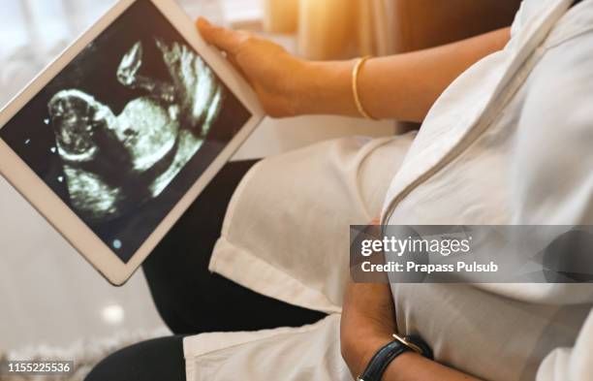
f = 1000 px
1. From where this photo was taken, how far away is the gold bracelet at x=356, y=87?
Its depth is about 109.8 cm.
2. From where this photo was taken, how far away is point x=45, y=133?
Its depth is about 96.5 cm.
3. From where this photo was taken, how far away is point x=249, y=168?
Its depth is about 111.1 cm.
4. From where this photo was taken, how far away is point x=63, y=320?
Its depth is about 136.9 cm.
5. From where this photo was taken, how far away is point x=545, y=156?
Its depth is about 76.6 cm.
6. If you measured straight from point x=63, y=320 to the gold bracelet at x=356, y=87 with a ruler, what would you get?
55.5 cm or so.
